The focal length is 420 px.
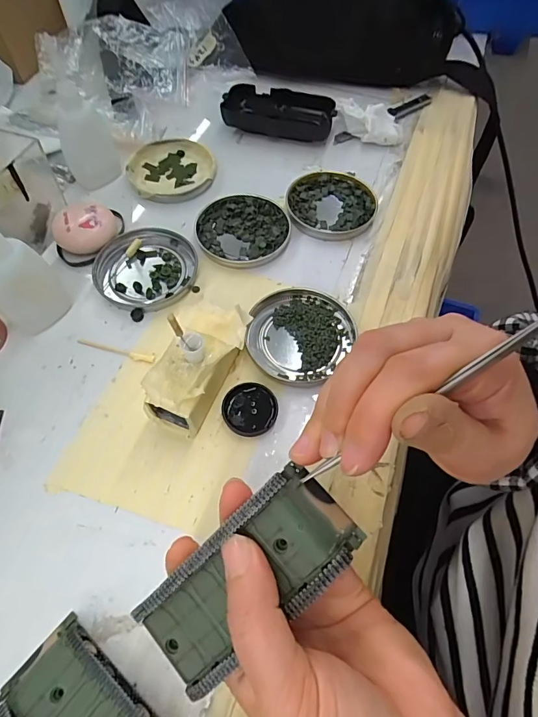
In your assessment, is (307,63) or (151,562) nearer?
(151,562)

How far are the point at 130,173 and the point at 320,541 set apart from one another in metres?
0.364

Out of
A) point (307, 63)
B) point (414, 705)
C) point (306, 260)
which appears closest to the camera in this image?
point (414, 705)

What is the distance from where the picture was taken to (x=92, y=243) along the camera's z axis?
33.3 cm

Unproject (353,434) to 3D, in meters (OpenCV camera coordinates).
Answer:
(0.032, 0.029, 0.156)

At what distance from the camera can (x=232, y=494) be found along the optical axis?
0.181 m

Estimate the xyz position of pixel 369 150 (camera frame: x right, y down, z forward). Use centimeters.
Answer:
(10.1, -20.9, 41.7)

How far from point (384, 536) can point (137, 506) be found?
0.480 feet

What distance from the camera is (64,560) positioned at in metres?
0.232

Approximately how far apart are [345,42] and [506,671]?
56.8 centimetres

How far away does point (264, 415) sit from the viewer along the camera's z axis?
0.902 ft

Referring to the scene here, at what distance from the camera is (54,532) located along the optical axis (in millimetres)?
239

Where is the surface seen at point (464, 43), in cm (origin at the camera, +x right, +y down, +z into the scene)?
(21.8, -35.0, 46.3)

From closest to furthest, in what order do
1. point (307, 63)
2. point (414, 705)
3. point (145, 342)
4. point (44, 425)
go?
point (414, 705)
point (44, 425)
point (145, 342)
point (307, 63)

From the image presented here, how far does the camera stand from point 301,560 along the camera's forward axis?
0.164m

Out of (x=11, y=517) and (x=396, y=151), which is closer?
(x=11, y=517)

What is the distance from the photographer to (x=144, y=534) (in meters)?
0.239

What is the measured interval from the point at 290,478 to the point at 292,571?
3.5 centimetres

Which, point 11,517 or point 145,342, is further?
point 145,342

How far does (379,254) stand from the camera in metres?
0.346

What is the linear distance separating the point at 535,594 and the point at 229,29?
1.876 feet

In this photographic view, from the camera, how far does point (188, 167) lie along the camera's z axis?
0.401 m

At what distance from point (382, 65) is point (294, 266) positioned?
334 mm
